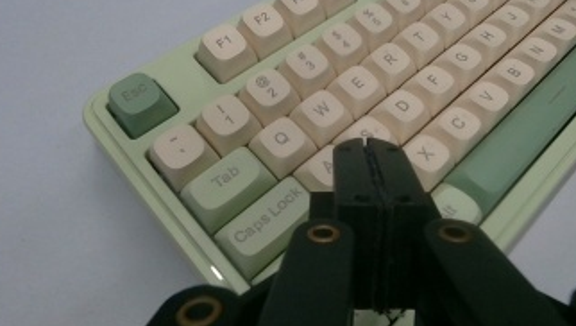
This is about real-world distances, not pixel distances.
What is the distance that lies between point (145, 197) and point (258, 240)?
4.2 centimetres

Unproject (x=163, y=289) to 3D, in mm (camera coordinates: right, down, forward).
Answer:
(-44, 45, 144)

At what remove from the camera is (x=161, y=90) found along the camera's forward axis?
0.15 metres

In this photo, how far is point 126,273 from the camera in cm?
14.8

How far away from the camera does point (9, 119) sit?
187mm

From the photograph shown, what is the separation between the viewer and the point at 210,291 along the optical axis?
0.202 ft

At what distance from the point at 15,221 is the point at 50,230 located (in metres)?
0.01

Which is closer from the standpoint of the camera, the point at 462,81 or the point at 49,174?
the point at 462,81

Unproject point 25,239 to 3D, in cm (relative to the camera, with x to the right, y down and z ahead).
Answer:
(-9.9, 2.9, 15.7)

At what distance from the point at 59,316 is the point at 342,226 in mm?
121

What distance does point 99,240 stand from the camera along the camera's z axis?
0.507 feet

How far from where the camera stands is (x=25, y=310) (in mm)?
144

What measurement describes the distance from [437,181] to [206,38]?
0.330ft

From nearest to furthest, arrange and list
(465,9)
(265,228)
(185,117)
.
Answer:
(265,228) < (185,117) < (465,9)

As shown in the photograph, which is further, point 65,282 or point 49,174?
point 49,174

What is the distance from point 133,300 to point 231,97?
7.9 centimetres

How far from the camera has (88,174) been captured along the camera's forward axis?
170mm

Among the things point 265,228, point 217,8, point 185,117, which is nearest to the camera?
point 265,228

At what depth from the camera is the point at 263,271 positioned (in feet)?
0.39

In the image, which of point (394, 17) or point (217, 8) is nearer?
point (394, 17)

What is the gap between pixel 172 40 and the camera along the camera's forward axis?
8.17 inches

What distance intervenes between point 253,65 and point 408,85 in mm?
62

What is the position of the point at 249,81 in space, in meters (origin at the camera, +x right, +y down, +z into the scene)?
(-0.014, -0.030, 0.143)
